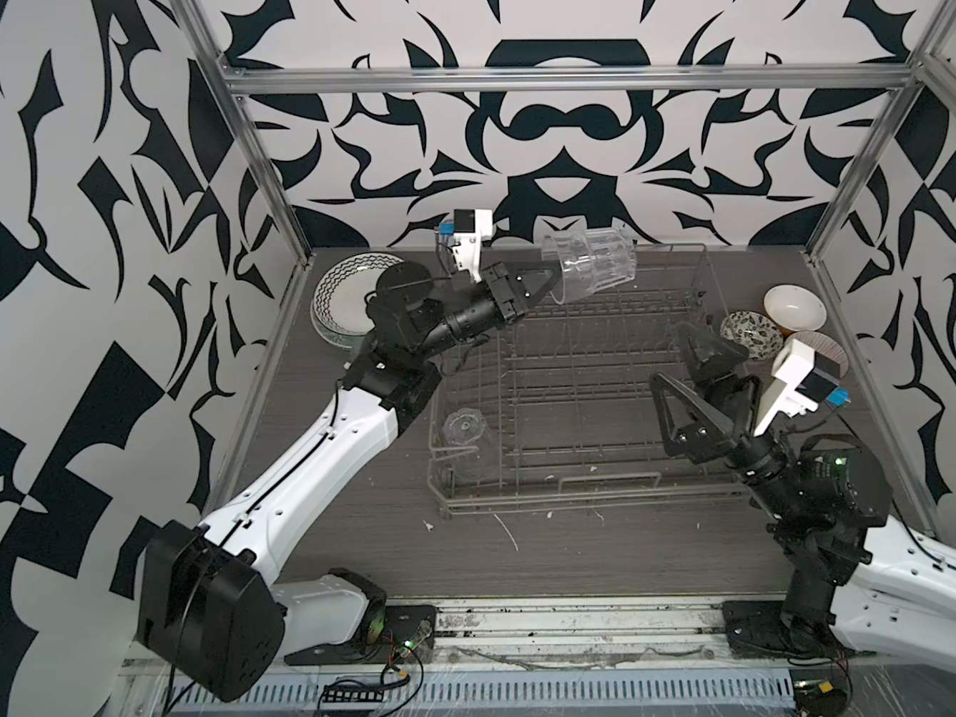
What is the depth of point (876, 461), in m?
0.481
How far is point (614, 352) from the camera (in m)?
0.996
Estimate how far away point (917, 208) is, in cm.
95.6
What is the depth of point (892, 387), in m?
1.026
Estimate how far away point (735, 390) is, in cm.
56.6
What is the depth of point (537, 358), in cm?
99.2
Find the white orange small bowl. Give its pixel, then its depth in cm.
(787, 304), 109.0 cm
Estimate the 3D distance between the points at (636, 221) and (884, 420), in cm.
62.8
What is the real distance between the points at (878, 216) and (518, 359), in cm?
76.1
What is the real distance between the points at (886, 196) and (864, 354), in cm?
31.8
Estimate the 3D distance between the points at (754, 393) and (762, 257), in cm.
79.7
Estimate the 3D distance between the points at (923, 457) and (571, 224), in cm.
79.7
